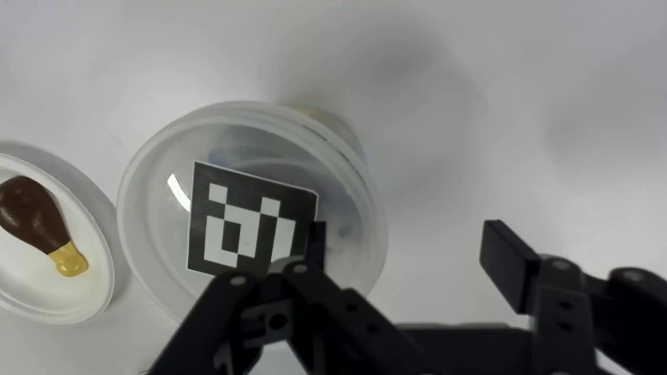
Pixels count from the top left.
the lid at (250, 208) to the white tabletop at (521, 78) dist: 15.4 cm.
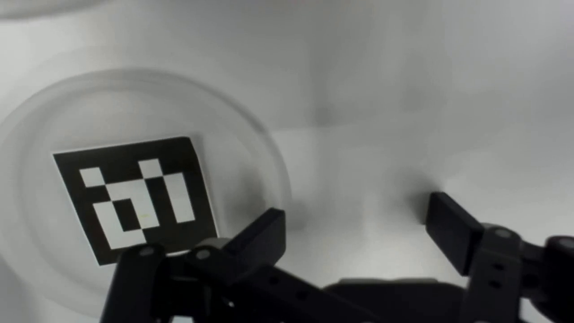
the surface at (231, 232) to the lid at (139, 202) dist: 4.4 cm.
